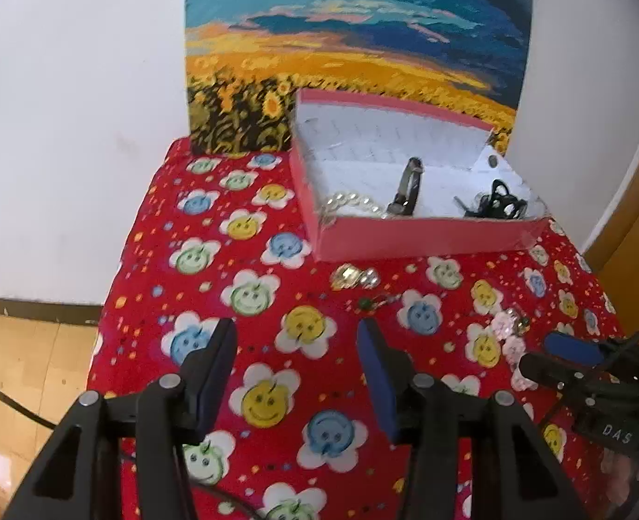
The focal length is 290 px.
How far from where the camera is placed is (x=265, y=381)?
156mm

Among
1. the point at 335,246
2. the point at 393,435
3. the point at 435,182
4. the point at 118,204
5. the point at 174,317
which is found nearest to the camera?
the point at 393,435

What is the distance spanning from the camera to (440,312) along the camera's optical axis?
0.674 feet

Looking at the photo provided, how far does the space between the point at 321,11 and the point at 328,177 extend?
0.20 m

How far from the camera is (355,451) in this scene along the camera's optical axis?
0.13 m

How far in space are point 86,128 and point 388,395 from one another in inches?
19.40

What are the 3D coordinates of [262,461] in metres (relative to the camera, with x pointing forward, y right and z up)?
(0.124, -0.028, -0.109)

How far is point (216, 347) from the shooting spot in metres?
0.09

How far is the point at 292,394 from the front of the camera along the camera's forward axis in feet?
0.50

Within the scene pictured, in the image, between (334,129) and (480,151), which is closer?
(334,129)

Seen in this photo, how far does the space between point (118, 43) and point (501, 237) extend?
1.691ft

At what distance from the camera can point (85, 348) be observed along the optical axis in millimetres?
615

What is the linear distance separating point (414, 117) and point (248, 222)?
23.4 cm

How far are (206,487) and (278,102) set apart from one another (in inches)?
14.34

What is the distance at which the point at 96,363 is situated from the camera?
0.14 metres

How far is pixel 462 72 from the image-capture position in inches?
11.71

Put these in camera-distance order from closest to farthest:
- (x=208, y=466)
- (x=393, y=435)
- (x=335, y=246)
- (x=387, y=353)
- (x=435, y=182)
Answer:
(x=393, y=435), (x=387, y=353), (x=208, y=466), (x=335, y=246), (x=435, y=182)

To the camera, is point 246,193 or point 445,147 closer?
point 246,193

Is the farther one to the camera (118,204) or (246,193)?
(118,204)

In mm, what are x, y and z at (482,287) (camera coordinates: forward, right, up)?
(227, 147, -25)

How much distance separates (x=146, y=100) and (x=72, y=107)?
135 mm

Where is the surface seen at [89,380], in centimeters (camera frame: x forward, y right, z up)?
(12.8, -14.7, -8.0)

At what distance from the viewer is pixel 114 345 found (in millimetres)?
148
